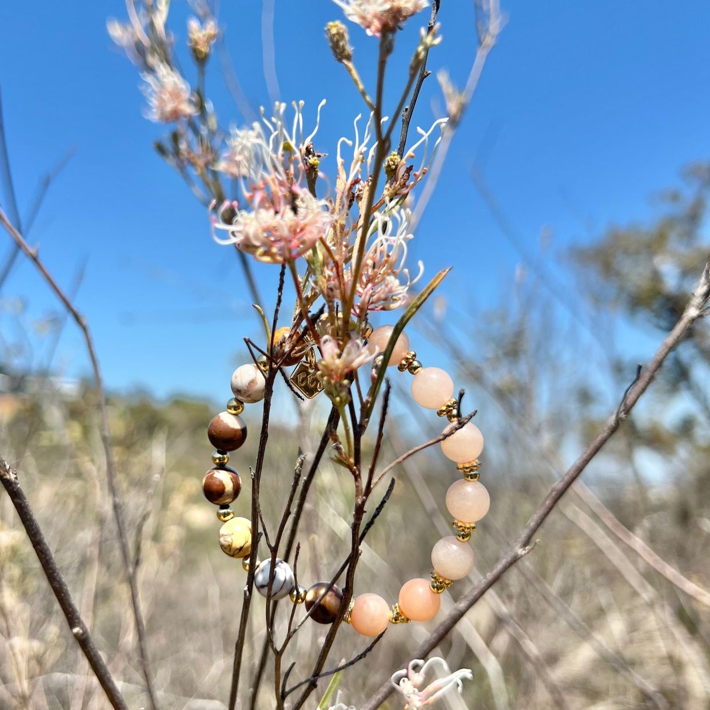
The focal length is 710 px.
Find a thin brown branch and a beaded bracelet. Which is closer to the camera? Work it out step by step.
Thin brown branch: at (94, 362), depth: about 20.5 cm
Beaded bracelet: at (326, 593), depth: about 14.5 cm
Comparison: 14.5 < 20.5
Closer: beaded bracelet
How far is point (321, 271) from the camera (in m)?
0.125
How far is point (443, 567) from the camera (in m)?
0.157
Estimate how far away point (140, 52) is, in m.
0.273
